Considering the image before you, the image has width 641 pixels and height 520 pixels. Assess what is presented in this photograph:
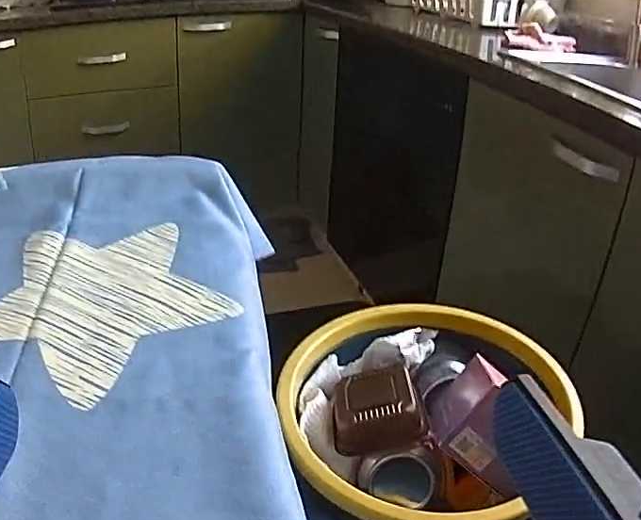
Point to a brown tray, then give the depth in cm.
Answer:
[378, 407], 40.0 cm

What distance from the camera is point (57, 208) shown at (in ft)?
1.705

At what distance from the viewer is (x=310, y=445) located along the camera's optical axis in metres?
0.400

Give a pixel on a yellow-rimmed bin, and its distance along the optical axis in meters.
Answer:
[543,360], 0.457 meters

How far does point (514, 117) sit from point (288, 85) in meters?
1.043

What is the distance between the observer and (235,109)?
176.8 centimetres

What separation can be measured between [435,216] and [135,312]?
867mm

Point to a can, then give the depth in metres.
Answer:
(397, 473), 0.397 metres

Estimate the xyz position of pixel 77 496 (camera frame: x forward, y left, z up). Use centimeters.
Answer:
(26.6, 12.3, -12.6)

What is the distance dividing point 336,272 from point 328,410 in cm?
136.9

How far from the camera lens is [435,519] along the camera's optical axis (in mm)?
322

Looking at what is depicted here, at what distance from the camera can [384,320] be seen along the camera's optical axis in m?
0.505

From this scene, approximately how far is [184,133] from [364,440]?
152.2 centimetres

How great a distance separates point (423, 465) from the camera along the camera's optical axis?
15.48 inches

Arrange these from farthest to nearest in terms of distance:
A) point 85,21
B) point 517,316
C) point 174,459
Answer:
point 85,21
point 517,316
point 174,459

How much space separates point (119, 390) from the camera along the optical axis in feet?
1.113

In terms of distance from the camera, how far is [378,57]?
1.285m

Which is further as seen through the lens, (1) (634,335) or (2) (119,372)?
(1) (634,335)

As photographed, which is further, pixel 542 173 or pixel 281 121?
pixel 281 121

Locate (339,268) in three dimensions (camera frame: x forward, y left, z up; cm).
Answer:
(177.9, -5.9, -2.7)

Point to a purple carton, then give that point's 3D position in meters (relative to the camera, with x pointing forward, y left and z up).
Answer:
[468,407], at (0.359, -0.096, -0.095)
